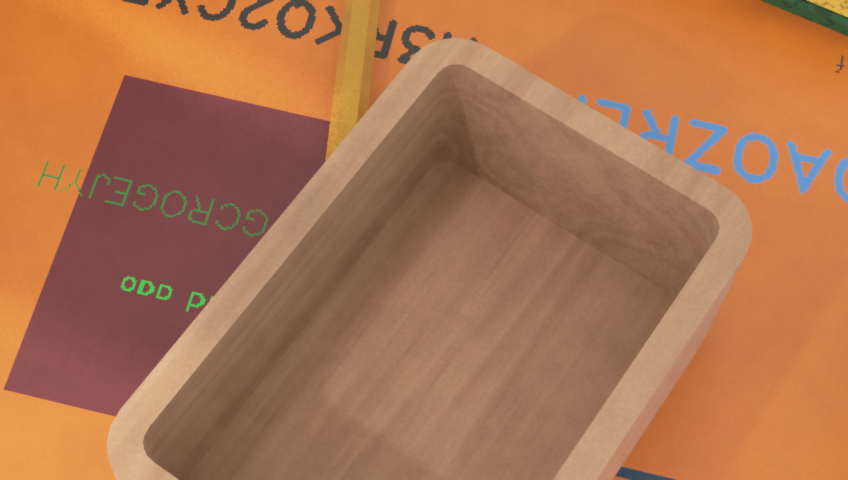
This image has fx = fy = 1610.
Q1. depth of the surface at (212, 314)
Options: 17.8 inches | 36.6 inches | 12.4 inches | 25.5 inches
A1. 12.4 inches

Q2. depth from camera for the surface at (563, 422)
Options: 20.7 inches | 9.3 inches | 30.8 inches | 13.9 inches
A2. 13.9 inches

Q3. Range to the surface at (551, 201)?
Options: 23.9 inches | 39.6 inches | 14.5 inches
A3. 14.5 inches

